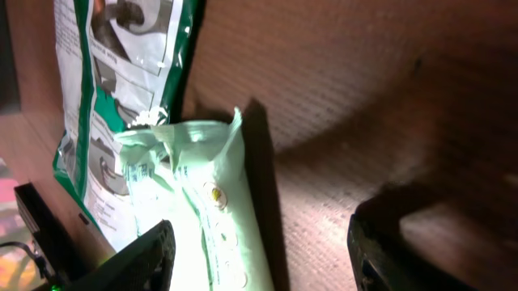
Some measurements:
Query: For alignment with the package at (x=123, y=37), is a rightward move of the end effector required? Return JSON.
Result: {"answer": false}
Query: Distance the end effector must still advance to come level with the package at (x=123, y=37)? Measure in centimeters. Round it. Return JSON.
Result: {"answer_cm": 7}
